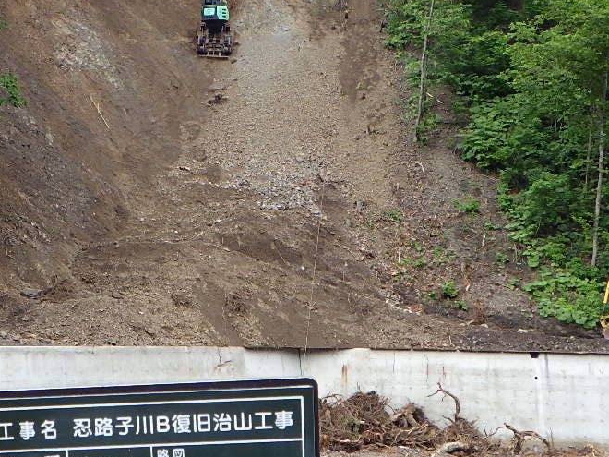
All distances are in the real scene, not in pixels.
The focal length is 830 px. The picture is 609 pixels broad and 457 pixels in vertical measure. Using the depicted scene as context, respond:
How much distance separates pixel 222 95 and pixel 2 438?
98.4 ft

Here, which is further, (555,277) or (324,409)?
(555,277)

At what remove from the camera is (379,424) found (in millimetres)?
15579

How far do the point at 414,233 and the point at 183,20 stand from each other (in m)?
17.8

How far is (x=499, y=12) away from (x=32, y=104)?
15799 millimetres

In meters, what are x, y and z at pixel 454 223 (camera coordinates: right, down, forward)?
(4.07, -0.12, 23.37)

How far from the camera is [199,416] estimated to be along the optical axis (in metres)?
2.73

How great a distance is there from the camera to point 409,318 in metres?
19.7

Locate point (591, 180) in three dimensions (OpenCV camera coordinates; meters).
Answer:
(7.42, -1.24, 22.57)

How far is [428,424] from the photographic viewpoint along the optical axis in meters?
15.9

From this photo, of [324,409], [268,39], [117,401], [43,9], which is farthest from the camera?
[268,39]

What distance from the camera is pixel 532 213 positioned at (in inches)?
878

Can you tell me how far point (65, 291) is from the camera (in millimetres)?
18741

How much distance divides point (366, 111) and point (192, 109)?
6.46 metres

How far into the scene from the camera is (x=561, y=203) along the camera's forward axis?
2225 centimetres

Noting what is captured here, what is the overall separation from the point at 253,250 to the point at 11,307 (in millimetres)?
6254

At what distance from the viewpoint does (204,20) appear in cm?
3443

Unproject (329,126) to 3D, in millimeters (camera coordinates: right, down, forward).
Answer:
(855, -3609, 29638)

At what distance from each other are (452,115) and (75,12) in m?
14.8

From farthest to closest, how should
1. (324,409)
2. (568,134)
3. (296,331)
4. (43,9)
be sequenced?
(43,9)
(568,134)
(296,331)
(324,409)

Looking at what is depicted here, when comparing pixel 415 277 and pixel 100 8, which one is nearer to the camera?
pixel 415 277

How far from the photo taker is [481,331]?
19.2m

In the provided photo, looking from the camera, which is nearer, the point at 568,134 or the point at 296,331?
the point at 296,331
